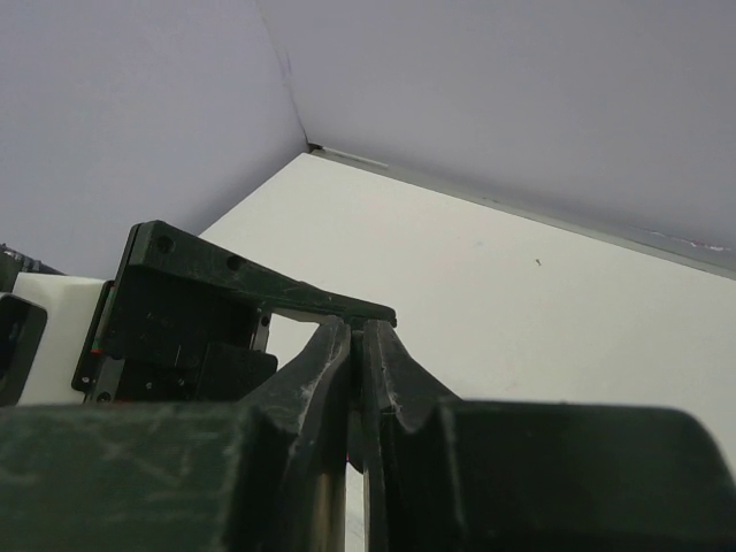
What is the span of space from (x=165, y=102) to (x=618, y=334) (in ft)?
2.300

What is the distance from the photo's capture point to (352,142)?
828 mm

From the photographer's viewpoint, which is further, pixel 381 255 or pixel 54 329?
pixel 381 255

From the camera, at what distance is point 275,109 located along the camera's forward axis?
84.9cm

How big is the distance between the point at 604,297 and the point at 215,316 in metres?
0.463

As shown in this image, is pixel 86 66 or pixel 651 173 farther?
pixel 86 66

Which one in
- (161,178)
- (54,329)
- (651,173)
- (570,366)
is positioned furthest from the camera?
(161,178)

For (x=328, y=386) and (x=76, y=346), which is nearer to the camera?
(x=328, y=386)

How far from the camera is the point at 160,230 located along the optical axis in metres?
0.195

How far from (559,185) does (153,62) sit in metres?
0.608

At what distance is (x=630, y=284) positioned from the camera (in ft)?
1.729

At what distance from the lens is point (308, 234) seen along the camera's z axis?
72.1 centimetres

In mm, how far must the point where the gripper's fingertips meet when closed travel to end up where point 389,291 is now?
454

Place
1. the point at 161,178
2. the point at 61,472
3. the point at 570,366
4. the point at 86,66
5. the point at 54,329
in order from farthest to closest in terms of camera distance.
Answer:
the point at 161,178, the point at 86,66, the point at 570,366, the point at 54,329, the point at 61,472

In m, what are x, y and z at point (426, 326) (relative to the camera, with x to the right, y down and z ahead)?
(0.075, 0.065, 0.553)

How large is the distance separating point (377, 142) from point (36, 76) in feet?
1.605

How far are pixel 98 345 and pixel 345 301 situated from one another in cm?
10.6

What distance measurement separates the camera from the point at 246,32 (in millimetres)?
749

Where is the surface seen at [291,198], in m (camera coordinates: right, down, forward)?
(-0.130, -0.131, 0.799)

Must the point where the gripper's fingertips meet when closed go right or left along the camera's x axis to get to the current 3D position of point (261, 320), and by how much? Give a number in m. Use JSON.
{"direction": "left", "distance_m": 0.056}

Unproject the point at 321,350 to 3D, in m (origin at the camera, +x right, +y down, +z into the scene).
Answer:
(-0.011, 0.019, 0.110)

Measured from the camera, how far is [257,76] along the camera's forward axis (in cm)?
79.3

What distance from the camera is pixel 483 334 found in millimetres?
527

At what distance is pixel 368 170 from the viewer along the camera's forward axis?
811 millimetres

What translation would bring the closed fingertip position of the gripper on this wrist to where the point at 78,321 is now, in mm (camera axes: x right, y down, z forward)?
(-118, 2, 40)

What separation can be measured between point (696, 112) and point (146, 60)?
2.286 feet

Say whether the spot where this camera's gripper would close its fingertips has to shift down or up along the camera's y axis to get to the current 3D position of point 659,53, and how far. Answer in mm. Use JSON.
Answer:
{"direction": "up", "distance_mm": 232}
